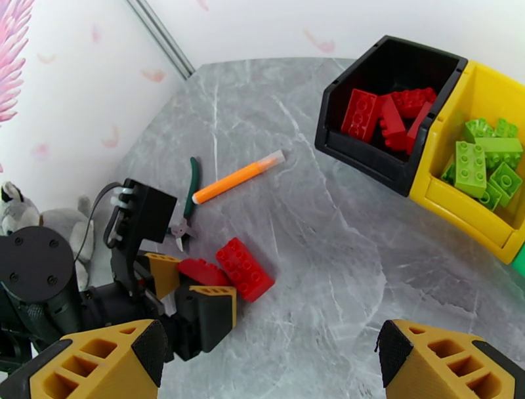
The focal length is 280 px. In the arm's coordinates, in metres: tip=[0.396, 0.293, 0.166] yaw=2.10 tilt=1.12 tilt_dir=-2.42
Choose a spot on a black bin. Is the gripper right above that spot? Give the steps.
Black bin: pixel (361, 152)
Where the gripper would land: (339, 352)
Gap right in the picture ~ 0.050 m
Gap up in the picture ~ 0.177 m
Picture right, in the arm's axes = (cos(yaw), sin(yaw)) = (cos(2.10), sin(2.10)) = (-0.505, 0.863)
Picture up, in the arm's axes = (-sin(yaw), cos(yaw)) = (-0.863, -0.505)
Move = gap right * picture right + gap up * picture up = 0.050 * (-0.505, 0.863) + 0.177 * (-0.863, -0.505) = (-0.178, -0.046) m
Target = tip + move = (0.396, 0.293) + (-0.178, -0.046) = (0.218, 0.247) m
Length of the move = sqrt((-0.178)**2 + (-0.046)**2) = 0.184 m
Lined up (within 0.02 m)? 0.184 >= 0.02, so no
